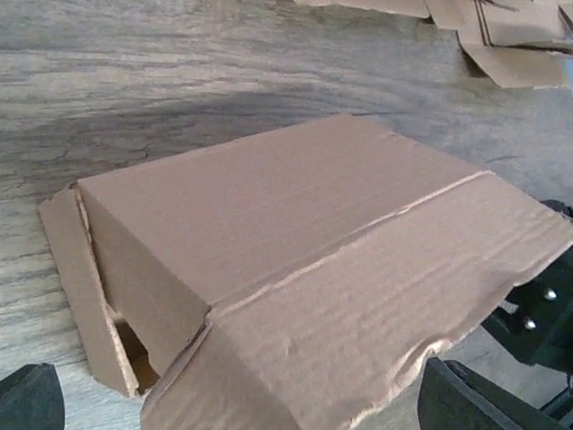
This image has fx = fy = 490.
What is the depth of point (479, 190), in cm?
22.4
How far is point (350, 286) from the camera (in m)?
0.158
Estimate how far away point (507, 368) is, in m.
0.457
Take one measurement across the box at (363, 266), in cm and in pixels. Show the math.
Real size ≈ 22.4 cm
Opposite edges: (87, 356), (546, 207)
Size in pixels = √((546 - 87)² + (356 - 207)²) = 483 px
